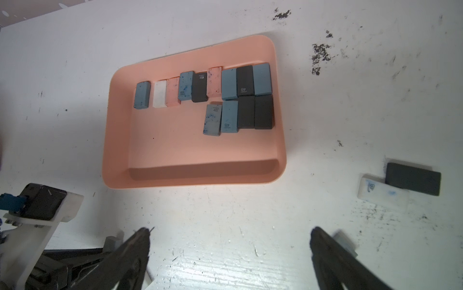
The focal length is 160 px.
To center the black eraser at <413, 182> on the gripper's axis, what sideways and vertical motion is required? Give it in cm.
20.7 centimeters right / 3.1 centimeters down

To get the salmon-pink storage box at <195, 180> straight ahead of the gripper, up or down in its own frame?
down

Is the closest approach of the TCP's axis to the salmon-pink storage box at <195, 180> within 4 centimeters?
nope

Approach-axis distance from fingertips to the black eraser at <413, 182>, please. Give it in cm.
around 8.5 centimeters

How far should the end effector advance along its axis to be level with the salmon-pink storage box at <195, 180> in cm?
around 13.5 centimeters

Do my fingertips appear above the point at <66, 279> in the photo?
yep

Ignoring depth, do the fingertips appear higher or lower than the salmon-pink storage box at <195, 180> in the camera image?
lower

